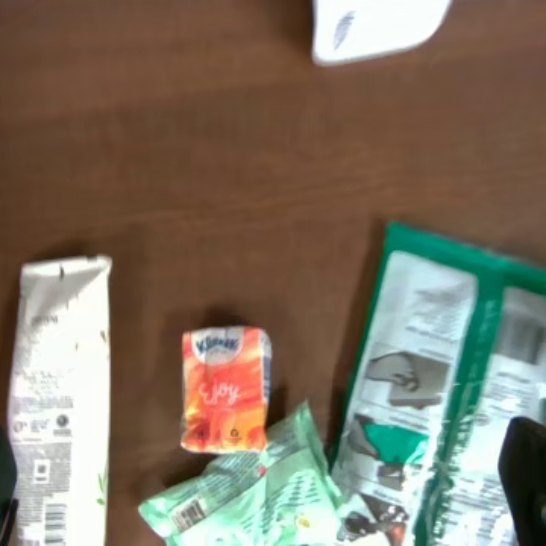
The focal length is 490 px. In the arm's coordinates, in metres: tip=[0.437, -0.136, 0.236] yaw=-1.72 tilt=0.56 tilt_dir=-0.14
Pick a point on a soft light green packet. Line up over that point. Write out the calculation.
Soft light green packet: pixel (261, 499)
Where the gripper would land: (259, 362)
Error right in the image ≈ 0.002 m
Error up in the image ≈ -0.084 m
Image right, in the arm's axes = (cos(yaw), sin(yaw)) = (cos(-1.72), sin(-1.72)) = (-0.149, -0.989)
Image up, in the arm's axes = (-sin(yaw), cos(yaw)) = (0.989, -0.149)
Move = error right * image right + error up * image up = 0.002 * (-0.149, -0.989) + (-0.084) * (0.989, -0.149) = (-0.083, 0.011) m
Target = tip + move = (0.437, -0.136) + (-0.083, 0.011) = (0.354, -0.125) m
Distance to move = sqrt((-0.083)^2 + 0.011^2) = 0.084 m
Already lined up (within 0.02 m)? 0.084 >= 0.02, so no
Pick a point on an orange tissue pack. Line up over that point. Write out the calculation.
Orange tissue pack: pixel (226, 354)
Where the gripper would land: (259, 362)
Error right in the image ≈ -0.021 m
Error up in the image ≈ 0.004 m
Image right, in the arm's axes = (cos(yaw), sin(yaw)) = (cos(-1.72), sin(-1.72)) = (-0.149, -0.989)
Image up, in the arm's axes = (-sin(yaw), cos(yaw)) = (0.989, -0.149)
Move = error right * image right + error up * image up = -0.021 * (-0.149, -0.989) + 0.004 * (0.989, -0.149) = (0.007, 0.020) m
Target = tip + move = (0.437, -0.136) + (0.007, 0.020) = (0.444, -0.116) m
Distance to move = sqrt(0.007^2 + 0.020^2) = 0.021 m
Already lined up (within 0.02 m)? 0.021 >= 0.02, so no
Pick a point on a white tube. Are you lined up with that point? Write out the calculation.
White tube: pixel (58, 407)
Where the gripper would land: (259, 362)
Error right in the image ≈ -0.124 m
Error up in the image ≈ -0.030 m
Image right, in the arm's axes = (cos(yaw), sin(yaw)) = (cos(-1.72), sin(-1.72)) = (-0.149, -0.989)
Image up, in the arm's axes = (-sin(yaw), cos(yaw)) = (0.989, -0.149)
Move = error right * image right + error up * image up = -0.124 * (-0.149, -0.989) + (-0.030) * (0.989, -0.149) = (-0.011, 0.127) m
Target = tip + move = (0.437, -0.136) + (-0.011, 0.127) = (0.426, -0.009) m
Distance to move = sqrt((-0.011)^2 + 0.127^2) = 0.127 m
Lined up (within 0.02 m)? 0.127 >= 0.02, so no
